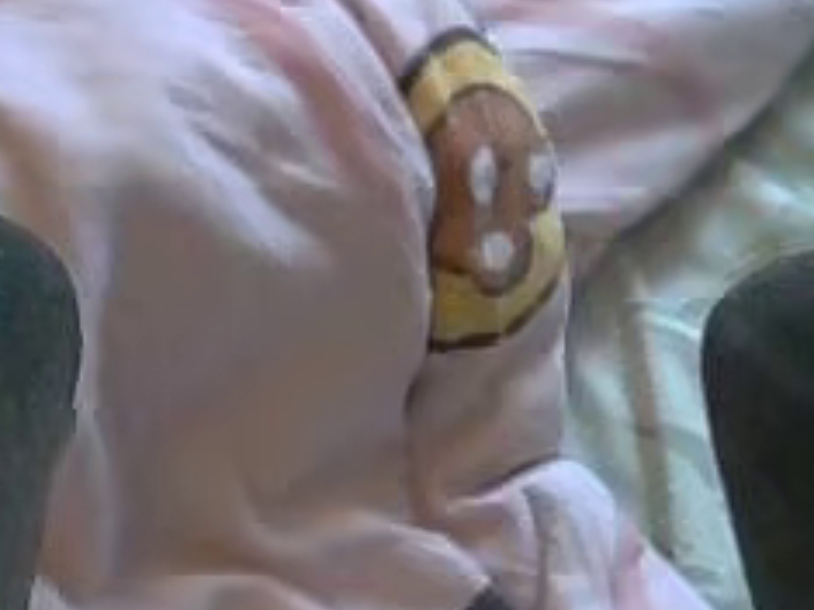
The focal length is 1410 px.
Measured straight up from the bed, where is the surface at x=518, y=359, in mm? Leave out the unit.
37
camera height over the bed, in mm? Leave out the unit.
349
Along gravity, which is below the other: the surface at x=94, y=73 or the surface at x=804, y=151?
surface at x=804, y=151
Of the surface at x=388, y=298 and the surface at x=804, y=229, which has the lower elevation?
surface at x=804, y=229
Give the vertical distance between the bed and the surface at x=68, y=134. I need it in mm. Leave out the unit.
126
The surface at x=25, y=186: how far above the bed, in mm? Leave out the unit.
125
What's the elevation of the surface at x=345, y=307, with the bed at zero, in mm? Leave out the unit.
72
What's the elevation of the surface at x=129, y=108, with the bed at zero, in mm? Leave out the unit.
122
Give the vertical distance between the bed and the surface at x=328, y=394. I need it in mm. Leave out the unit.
53
